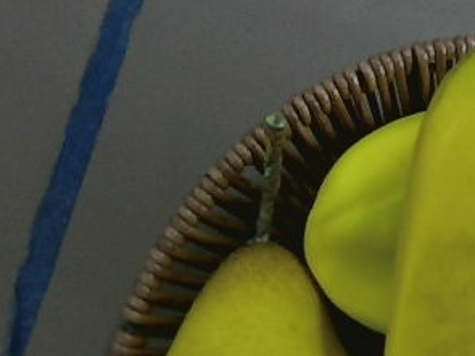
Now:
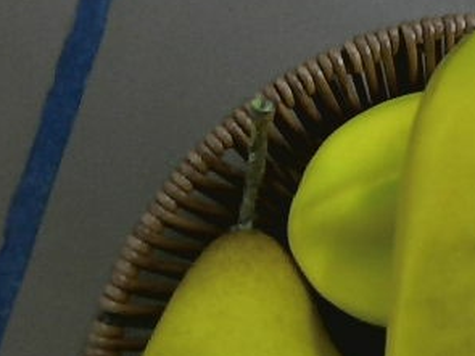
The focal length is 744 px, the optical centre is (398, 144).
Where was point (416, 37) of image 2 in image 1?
[428, 58]
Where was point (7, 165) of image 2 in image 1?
[32, 179]
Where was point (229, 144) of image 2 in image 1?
[248, 160]
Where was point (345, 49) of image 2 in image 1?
[360, 68]
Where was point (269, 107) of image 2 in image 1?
[283, 123]
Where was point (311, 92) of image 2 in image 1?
[327, 110]
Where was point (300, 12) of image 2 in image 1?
[314, 31]
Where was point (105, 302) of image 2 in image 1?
[129, 313]
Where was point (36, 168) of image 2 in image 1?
[60, 182]
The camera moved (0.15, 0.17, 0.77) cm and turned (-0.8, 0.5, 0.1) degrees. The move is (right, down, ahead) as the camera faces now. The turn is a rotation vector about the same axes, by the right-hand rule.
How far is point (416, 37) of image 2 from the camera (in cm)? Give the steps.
Same point in image 1: (428, 58)
Lens distortion: small
Without the rotation = (428, 58) rotated by (0.8, -0.5, -0.1) degrees = (421, 47)
Parallax in y = 47 - 37 = 10 px
Pixels from centre = 47 - 144 = -97 px
Depth = (focal length * move down - pixels from centre * move ahead) / parallax = (744 * 0.17 - (-97) * 0.77) / 10 = (126.48 - (-74.69)) / 10 = 201.17 / 10 = 20.1 cm
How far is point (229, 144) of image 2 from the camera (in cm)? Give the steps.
Same point in image 1: (248, 160)
Lens distortion: small
Without the rotation = (248, 160) rotated by (0.8, -0.5, -0.1) degrees = (241, 150)
Parallax in x = 241 - 229 = 12 px
Pixels from centre = 241 - 398 = -157 px
Depth = (focal length * move right - pixels from centre * move ahead) / parallax = (744 * 0.15 - (-157) * 0.77) / 12 = (111.6 - (-120.89)) / 12 = 232.49 / 12 = 19.4 cm
